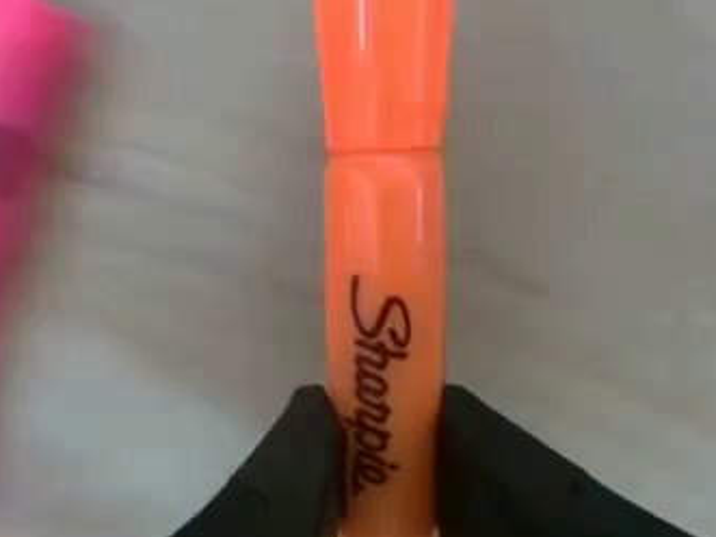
Prompt: The spot at pixel x=295, y=531 or the spot at pixel x=42, y=364, farther from camera?
Response: The spot at pixel x=42, y=364

Prompt: Need depth of the spot at pixel x=671, y=245 from the camera. [millimetres] A rough figure will do.
Response: 114 millimeters

Prompt: Report the depth value at the spot at pixel x=531, y=351. [millimetres] A rough figure will do.
Response: 118 millimeters

Prompt: What distance separates the spot at pixel x=531, y=208 from the camera (millimetres)? A rough figure will do.
Response: 114 millimeters

